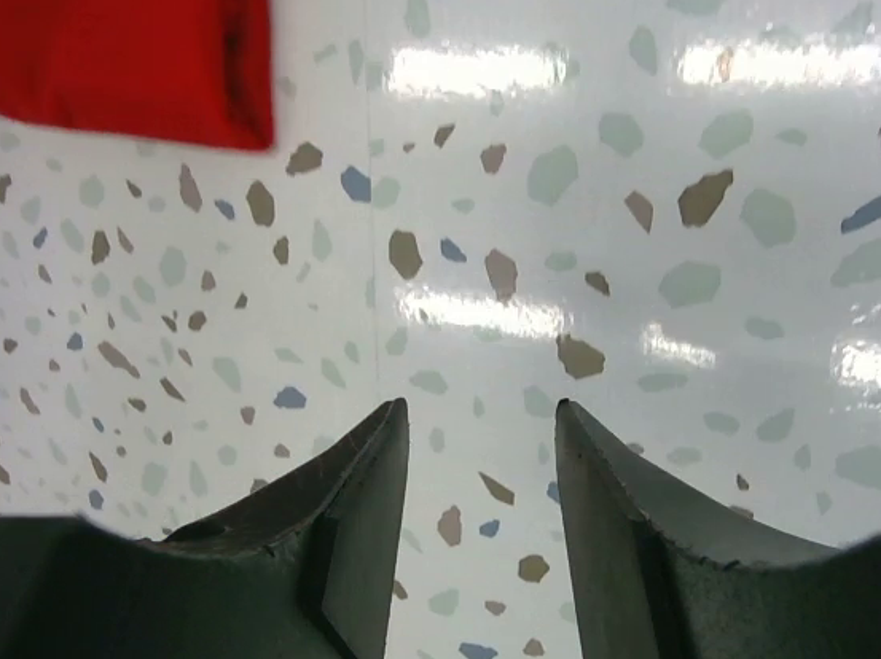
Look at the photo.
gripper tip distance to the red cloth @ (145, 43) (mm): 221
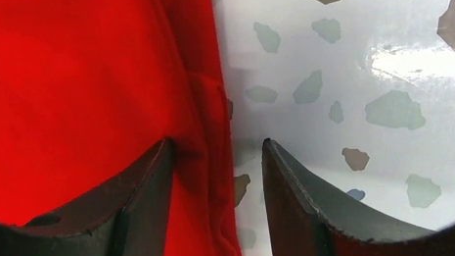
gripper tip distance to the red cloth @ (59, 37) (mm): 69
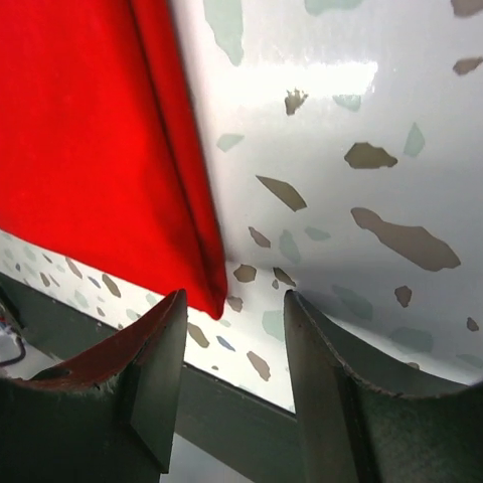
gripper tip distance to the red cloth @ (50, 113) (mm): 102
